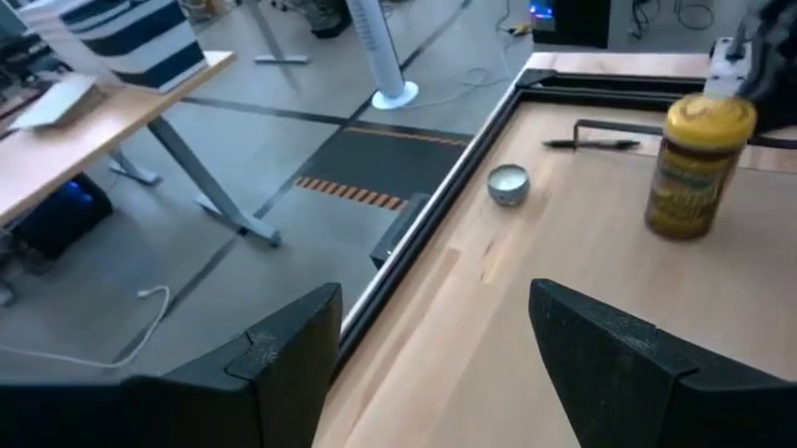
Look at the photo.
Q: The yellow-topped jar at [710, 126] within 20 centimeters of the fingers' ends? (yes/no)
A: no
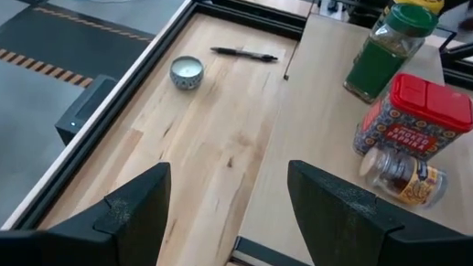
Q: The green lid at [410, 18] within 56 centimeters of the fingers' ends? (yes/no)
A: yes
